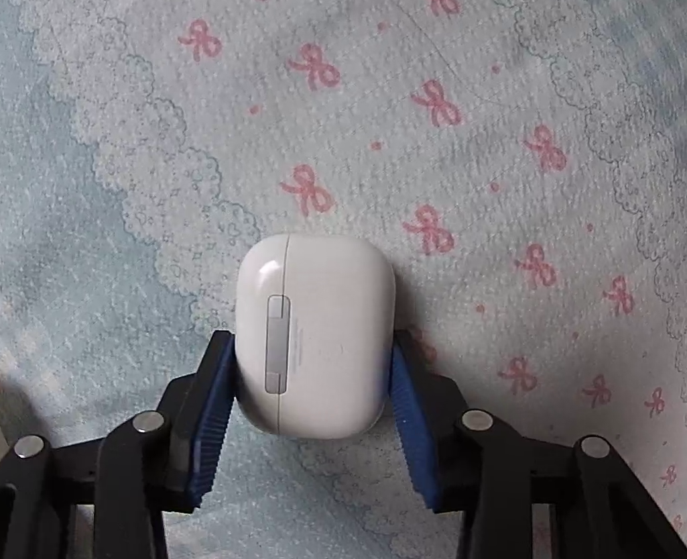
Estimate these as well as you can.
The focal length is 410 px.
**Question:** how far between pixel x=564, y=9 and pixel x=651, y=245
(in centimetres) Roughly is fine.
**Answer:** 9 centimetres

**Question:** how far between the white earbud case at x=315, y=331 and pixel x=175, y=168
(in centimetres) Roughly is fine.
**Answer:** 7 centimetres

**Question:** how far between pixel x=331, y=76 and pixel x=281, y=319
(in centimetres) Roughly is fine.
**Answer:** 7 centimetres

